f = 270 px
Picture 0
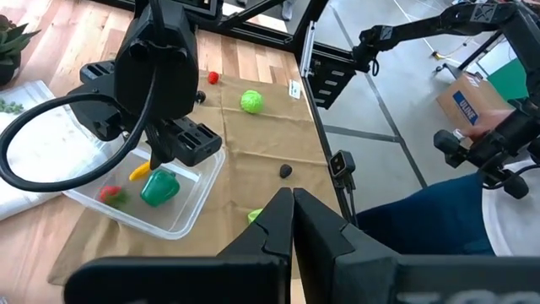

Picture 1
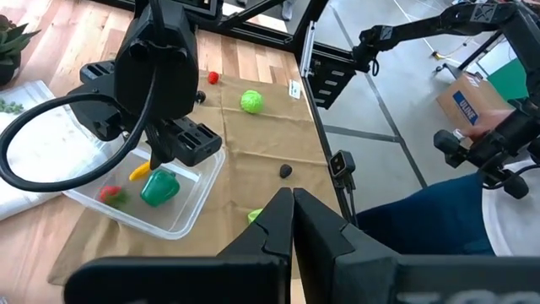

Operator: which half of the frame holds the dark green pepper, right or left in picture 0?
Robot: left
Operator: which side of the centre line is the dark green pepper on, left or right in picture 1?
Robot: left
